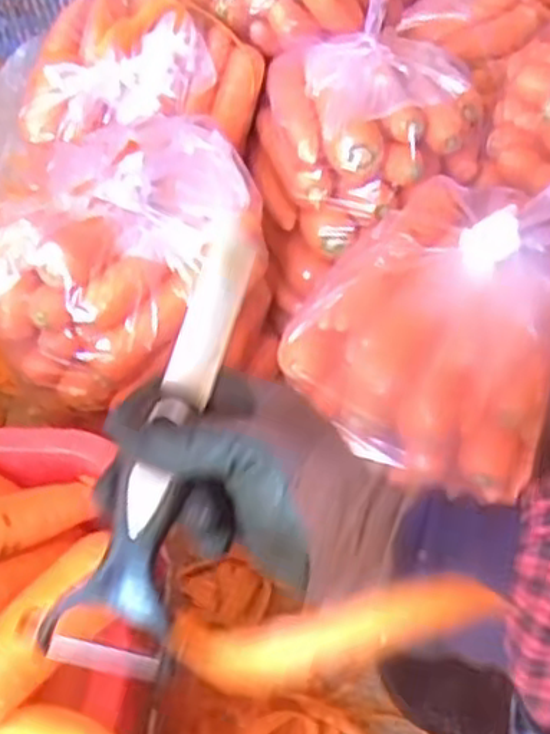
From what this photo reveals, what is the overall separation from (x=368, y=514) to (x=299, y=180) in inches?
24.07

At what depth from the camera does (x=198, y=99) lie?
979mm

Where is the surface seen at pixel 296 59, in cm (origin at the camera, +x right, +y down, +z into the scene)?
(2.7, -33.3, 98.5)

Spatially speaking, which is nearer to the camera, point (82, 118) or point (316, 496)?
point (316, 496)

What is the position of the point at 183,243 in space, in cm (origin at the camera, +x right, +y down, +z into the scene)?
(-7.8, -10.7, 79.0)

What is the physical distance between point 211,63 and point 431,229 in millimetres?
372

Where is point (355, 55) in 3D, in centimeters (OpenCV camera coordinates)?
(8.6, -32.1, 93.2)

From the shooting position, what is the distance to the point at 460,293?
658 mm

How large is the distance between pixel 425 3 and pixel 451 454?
65.9 cm

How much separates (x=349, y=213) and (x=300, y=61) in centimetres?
20.2

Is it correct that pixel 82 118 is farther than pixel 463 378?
Yes

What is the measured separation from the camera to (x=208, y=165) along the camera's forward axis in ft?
2.716

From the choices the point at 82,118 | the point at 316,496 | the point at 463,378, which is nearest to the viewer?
the point at 316,496

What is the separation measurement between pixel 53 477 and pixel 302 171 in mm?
437

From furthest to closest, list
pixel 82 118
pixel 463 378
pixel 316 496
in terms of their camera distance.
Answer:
pixel 82 118
pixel 463 378
pixel 316 496

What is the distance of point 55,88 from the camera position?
0.932 metres

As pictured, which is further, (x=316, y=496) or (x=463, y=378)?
(x=463, y=378)

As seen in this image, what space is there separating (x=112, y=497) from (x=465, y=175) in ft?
2.088

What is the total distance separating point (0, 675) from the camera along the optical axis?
467mm

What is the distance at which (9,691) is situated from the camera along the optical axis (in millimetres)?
469

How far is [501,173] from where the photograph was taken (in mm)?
888

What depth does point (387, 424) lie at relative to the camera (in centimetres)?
67.5

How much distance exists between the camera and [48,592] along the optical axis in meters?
0.495
